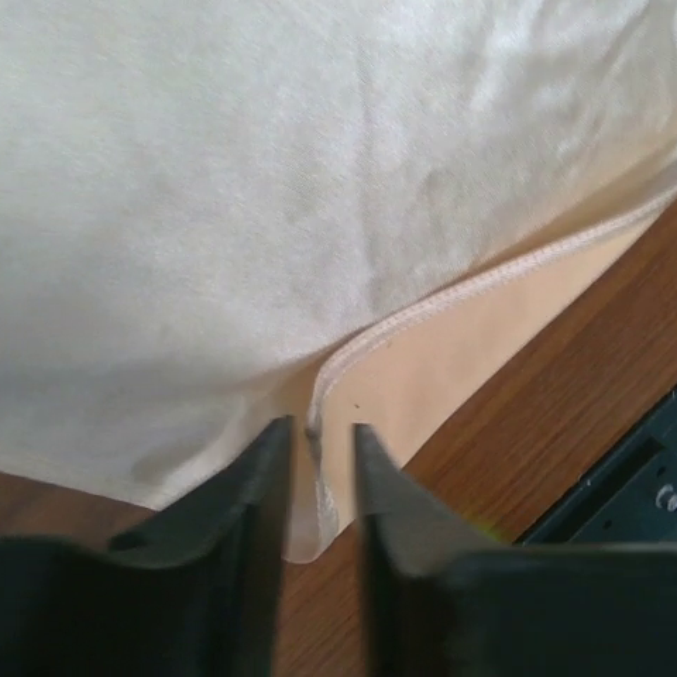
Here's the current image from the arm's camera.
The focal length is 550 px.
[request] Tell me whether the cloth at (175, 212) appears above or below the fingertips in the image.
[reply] above
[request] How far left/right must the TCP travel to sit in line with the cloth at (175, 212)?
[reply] 4.0 cm to the left
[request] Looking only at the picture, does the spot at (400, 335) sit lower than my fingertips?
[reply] no
